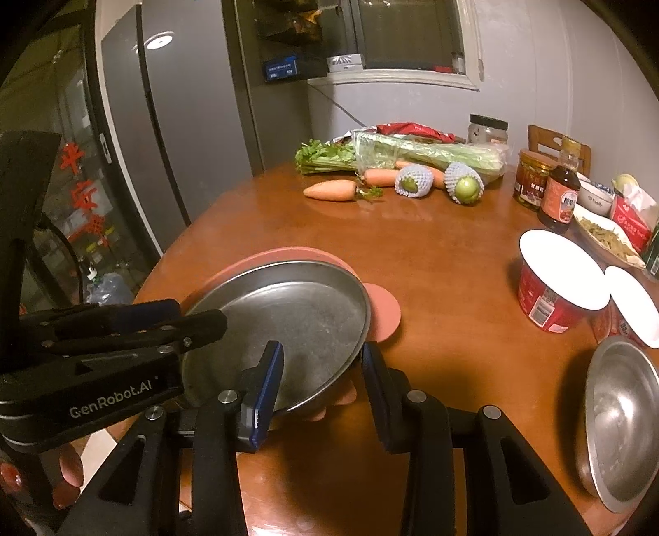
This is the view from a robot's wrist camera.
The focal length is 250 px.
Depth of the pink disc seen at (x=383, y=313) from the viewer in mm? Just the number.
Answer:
174
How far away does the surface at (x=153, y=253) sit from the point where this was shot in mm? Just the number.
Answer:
1437
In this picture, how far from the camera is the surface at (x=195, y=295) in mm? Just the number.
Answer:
188
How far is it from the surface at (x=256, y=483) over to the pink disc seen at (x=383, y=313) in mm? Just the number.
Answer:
144
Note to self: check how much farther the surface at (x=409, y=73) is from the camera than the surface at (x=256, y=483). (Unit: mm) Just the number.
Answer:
805
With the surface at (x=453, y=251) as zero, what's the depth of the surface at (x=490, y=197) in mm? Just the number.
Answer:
104
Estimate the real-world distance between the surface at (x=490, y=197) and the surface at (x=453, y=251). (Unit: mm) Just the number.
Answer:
216
